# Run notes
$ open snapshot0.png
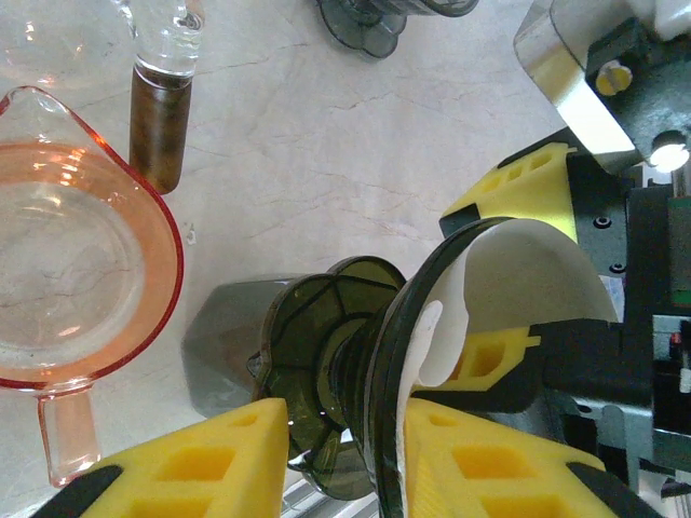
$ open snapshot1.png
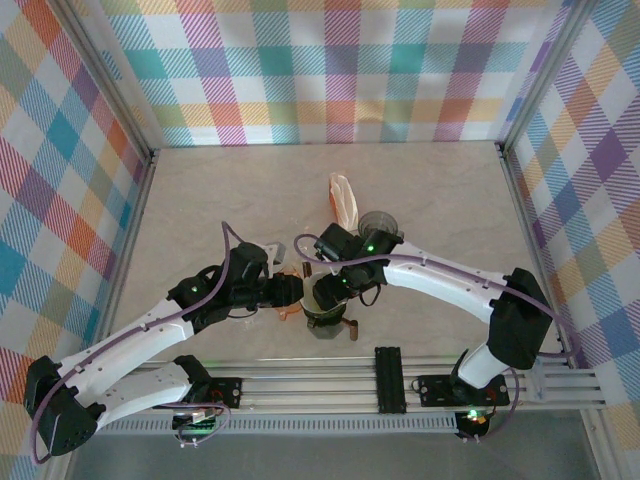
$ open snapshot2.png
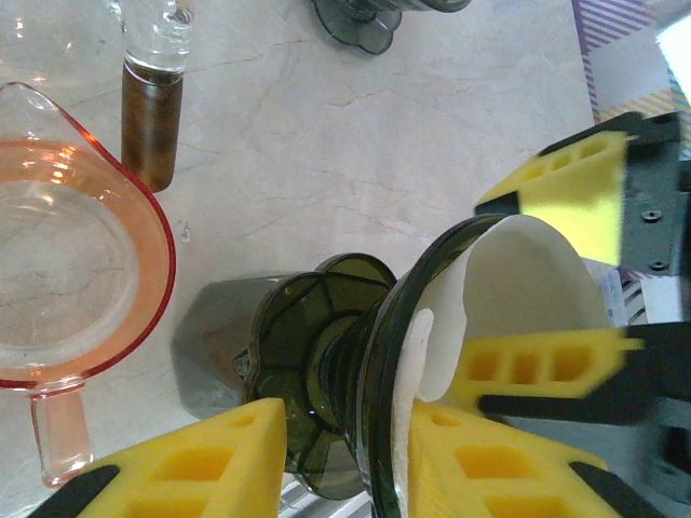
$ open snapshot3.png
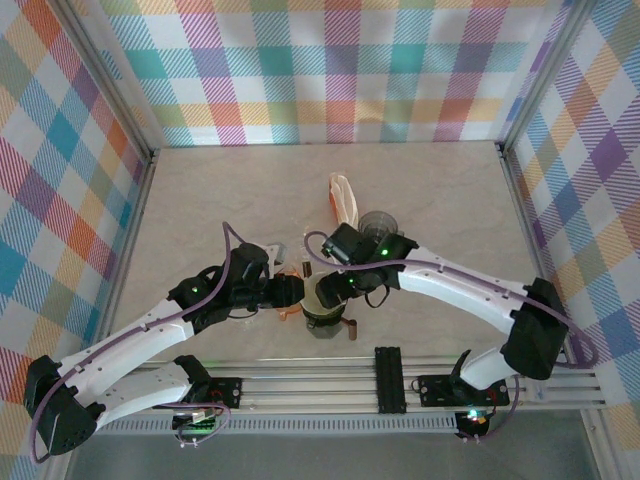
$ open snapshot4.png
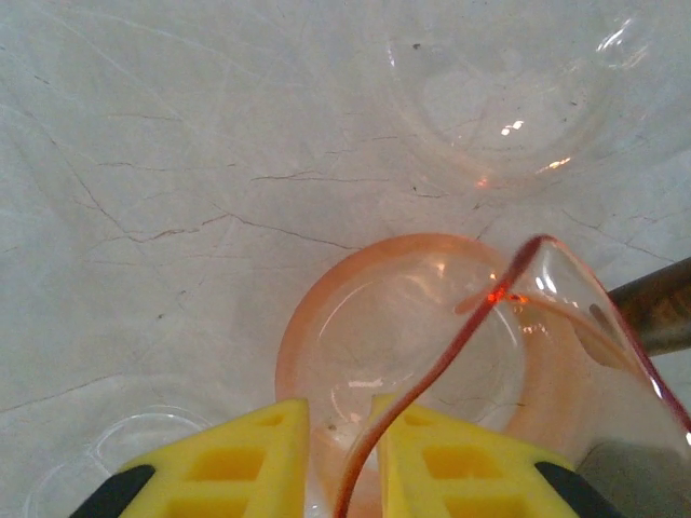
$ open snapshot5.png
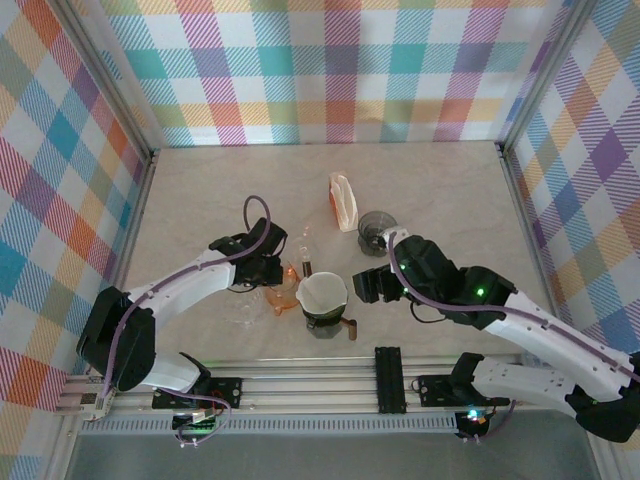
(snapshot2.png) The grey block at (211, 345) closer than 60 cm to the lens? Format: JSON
{"estimate": true}
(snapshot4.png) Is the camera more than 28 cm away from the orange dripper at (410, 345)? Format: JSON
{"estimate": false}
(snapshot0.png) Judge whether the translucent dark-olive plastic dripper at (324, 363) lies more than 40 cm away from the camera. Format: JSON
{"estimate": false}
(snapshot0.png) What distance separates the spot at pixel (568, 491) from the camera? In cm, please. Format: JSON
{"estimate_cm": 5.6}
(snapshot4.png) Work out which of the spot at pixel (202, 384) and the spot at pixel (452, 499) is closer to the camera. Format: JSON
{"estimate": "spot at pixel (452, 499)"}
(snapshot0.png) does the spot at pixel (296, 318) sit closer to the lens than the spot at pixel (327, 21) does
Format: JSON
{"estimate": true}
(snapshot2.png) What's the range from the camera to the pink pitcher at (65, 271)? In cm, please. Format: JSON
{"estimate_cm": 20.0}
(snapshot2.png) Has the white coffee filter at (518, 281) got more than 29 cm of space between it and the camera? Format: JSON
{"estimate": false}
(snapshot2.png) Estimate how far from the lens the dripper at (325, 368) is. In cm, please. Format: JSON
{"estimate_cm": 15.7}
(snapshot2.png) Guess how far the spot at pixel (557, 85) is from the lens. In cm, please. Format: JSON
{"estimate_cm": 52.6}
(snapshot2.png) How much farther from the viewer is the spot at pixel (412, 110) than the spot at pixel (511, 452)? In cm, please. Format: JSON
{"estimate_cm": 28.9}
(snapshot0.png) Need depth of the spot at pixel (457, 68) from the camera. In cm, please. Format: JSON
{"estimate_cm": 39.9}
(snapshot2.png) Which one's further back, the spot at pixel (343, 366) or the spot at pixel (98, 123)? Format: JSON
{"estimate": "spot at pixel (98, 123)"}
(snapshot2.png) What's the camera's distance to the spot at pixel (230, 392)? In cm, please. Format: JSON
{"estimate_cm": 24.3}
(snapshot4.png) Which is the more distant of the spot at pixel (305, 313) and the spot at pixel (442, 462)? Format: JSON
{"estimate": "spot at pixel (305, 313)"}
